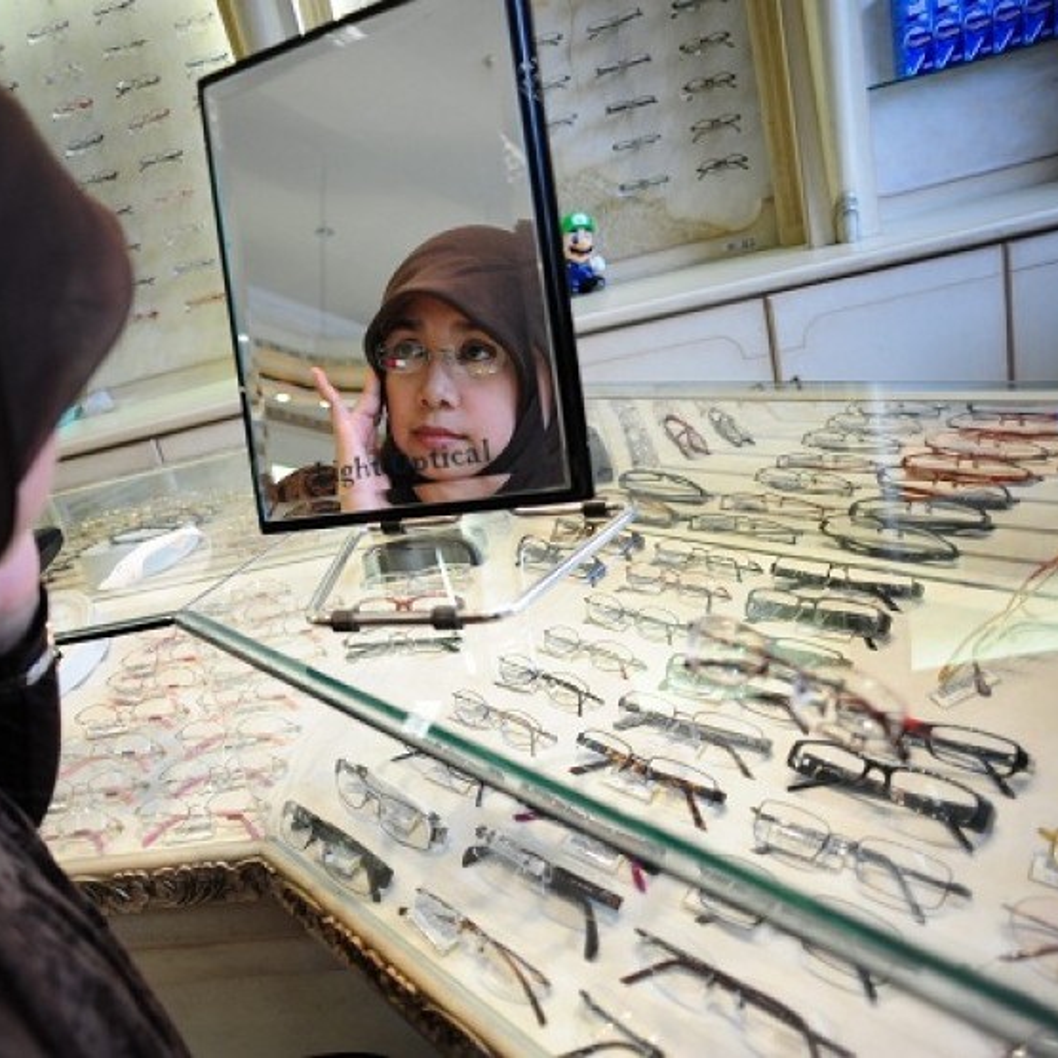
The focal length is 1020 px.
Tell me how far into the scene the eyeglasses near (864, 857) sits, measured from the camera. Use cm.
52 cm.

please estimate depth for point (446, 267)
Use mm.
776 mm.

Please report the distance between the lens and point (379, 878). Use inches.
25 in.

